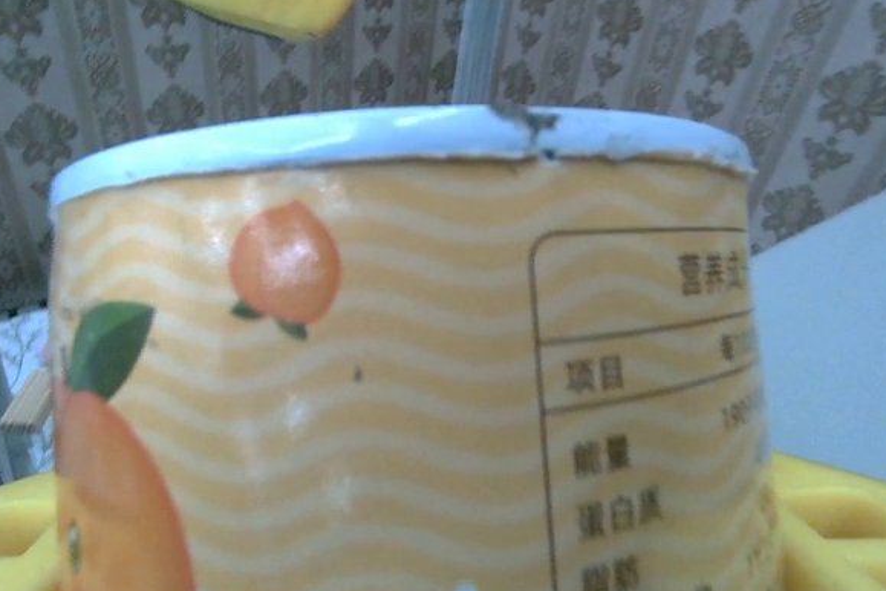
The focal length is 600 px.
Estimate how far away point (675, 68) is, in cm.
71.3
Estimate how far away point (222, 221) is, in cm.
5.1
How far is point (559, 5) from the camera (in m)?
0.817
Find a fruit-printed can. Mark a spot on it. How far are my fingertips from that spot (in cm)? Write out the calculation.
Where the fingertips would meet: at (428, 466), depth ~ 9.3 cm
Fruit-printed can: at (413, 354), depth ~ 4.9 cm
Forward = object depth - fingertip depth = 4.9 - 9.3 = -4.4 cm
Right of the fingertips ~ -0.2 cm
Down from the fingertips ~ -2.6 cm
Straight-line distance = sqrt(forward**2 + right**2 + down**2) = sqrt((-4.4)**2 + (-0.2)**2 + (-2.6)**2) = 5.1 cm
